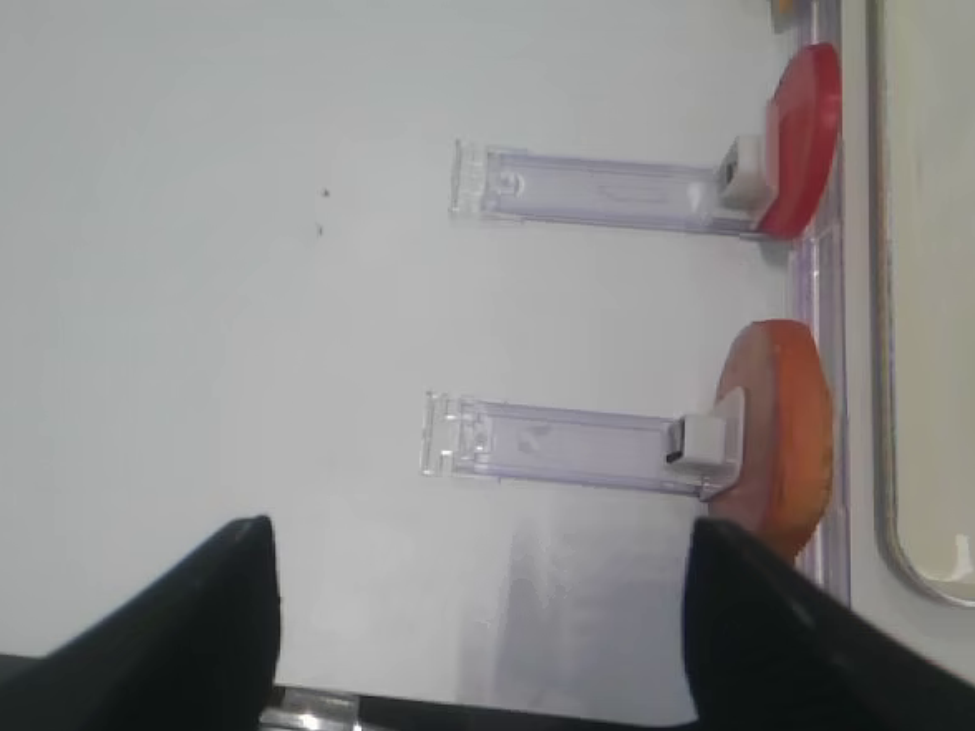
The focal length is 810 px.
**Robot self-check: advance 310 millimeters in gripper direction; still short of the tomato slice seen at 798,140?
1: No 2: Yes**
1

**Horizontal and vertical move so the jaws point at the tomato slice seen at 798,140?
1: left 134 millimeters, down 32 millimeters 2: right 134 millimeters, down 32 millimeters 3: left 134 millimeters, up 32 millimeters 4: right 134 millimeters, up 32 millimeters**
4

